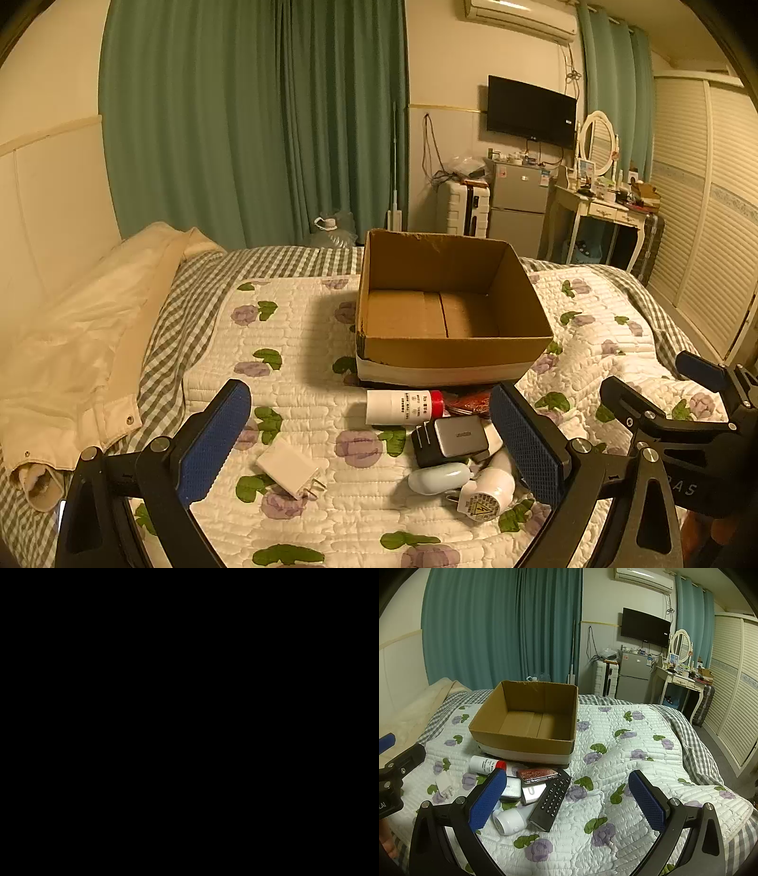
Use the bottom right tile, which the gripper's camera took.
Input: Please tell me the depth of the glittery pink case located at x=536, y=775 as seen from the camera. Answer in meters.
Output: 0.258 m.
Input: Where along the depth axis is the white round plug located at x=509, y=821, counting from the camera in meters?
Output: 0.167 m.
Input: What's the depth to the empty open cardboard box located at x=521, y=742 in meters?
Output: 0.244 m.
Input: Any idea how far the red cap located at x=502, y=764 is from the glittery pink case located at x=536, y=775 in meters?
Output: 0.068 m.
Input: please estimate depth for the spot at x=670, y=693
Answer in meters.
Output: 1.688 m.
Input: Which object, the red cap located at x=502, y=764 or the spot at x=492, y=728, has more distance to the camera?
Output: The spot at x=492, y=728.
